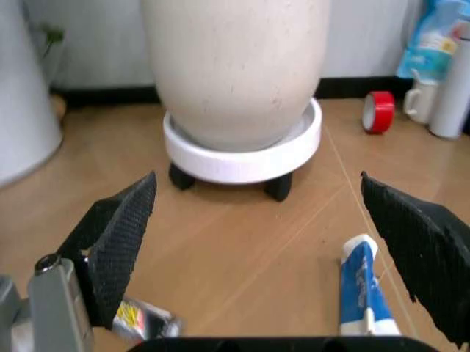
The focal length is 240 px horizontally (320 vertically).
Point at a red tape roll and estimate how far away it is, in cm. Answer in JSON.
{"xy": [380, 112], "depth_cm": 65.4}
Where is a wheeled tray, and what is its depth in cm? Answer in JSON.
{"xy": [242, 158], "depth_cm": 45.2}
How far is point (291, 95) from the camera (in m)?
0.422
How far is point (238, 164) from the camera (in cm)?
45.1
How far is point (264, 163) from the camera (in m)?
0.455
